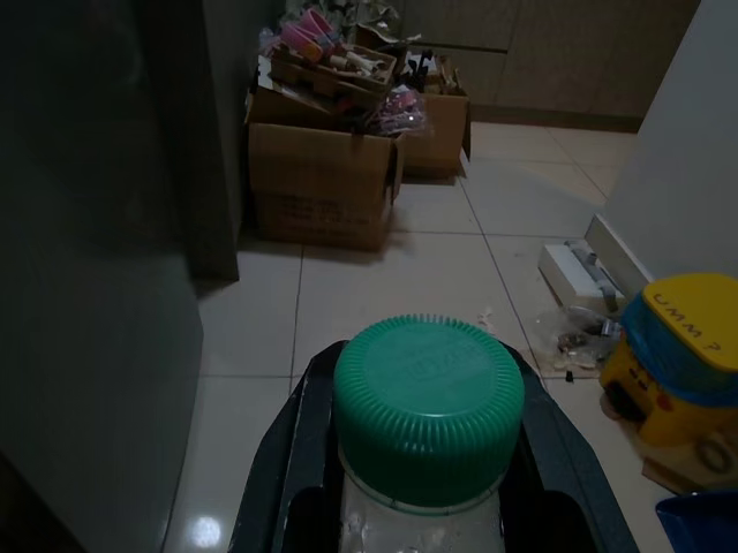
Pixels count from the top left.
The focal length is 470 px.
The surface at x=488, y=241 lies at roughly 1.382 meters from the camera.
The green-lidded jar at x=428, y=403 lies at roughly 0.062 meters from the camera.
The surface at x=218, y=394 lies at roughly 0.917 meters from the camera.
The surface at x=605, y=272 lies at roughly 1.281 meters from the camera.
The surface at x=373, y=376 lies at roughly 0.067 meters from the camera.
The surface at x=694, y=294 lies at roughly 0.857 meters from the camera.
